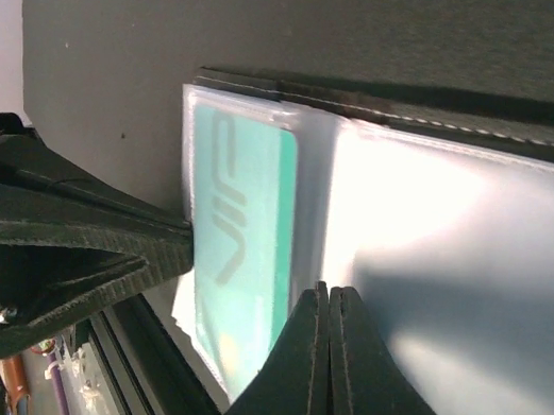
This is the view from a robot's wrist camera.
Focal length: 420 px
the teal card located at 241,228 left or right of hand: Left
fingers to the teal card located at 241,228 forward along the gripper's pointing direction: 3 cm
